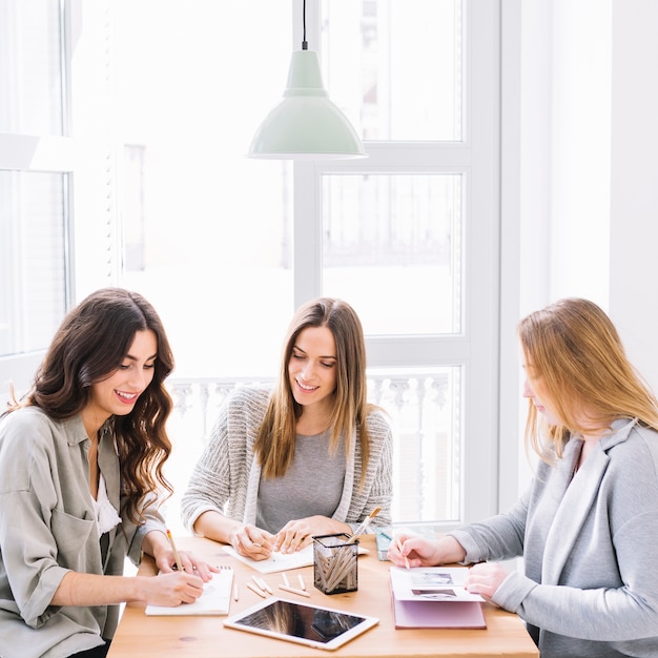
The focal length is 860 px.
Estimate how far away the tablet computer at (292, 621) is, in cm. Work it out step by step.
Edges: (224, 625), (378, 620)
Real size parallel to the image plane ≈ 27.6 cm
Size in the image = √((378 - 224)² + (625 - 620)²) = 154 px
Depth = focal length · real size / size in the image = 860 · 27.6 / 154 = 154.1 cm
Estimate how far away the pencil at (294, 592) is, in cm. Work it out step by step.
Edges: (278, 587), (310, 595)
Real size parallel to the image plane ≈ 6.5 cm
Size in the image = √((310 - 278)² + (595 - 587)²) = 33 px
Depth = focal length · real size / size in the image = 860 · 6.5 / 33 = 169.4 cm
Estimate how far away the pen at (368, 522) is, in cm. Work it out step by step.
Edges: (379, 506), (353, 538)
Real size parallel to the image plane ≈ 9.8 cm
Size in the image = √((379 - 353)² + (538 - 506)²) = 41 px
Depth = focal length · real size / size in the image = 860 · 9.8 / 41 = 205.6 cm
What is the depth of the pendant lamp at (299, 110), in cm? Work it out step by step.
Edges: (248, 152), (364, 152)
Real size parallel to the image plane ≈ 26.8 cm
Size in the image = 364 - 248 = 116 px
Depth = focal length · real size / size in the image = 860 · 26.8 / 116 = 198.7 cm
